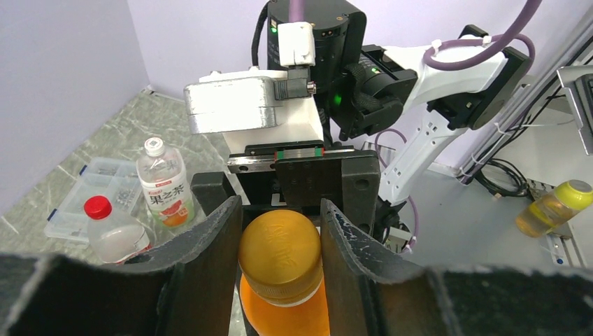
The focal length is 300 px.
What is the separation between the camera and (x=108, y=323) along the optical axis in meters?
0.044

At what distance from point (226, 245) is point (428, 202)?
0.791 meters

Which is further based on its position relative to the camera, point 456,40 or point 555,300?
point 456,40

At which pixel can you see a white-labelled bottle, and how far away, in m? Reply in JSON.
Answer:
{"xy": [164, 185], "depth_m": 0.537}

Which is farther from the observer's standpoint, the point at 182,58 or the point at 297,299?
the point at 182,58

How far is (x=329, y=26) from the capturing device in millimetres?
191

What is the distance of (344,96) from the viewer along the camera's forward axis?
27.4 centimetres

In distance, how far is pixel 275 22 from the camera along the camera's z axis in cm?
19.1

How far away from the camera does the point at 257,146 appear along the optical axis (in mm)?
189

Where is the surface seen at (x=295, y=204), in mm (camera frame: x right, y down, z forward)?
(0, 25, 215)

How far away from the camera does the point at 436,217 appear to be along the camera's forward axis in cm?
77.0

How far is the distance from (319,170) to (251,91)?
0.234 feet

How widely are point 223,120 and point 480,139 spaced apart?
2.750 feet

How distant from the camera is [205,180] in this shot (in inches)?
7.08

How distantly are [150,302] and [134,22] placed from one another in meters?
0.976

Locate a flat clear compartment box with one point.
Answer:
(80, 192)

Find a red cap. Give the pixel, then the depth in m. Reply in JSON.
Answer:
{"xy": [98, 206], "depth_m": 0.420}

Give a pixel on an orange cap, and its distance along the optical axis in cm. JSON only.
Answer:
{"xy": [280, 259], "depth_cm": 13.2}

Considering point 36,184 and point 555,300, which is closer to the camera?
point 555,300

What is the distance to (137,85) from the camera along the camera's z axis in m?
0.917

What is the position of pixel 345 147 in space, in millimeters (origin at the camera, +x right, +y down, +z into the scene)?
(31, -14, 185)
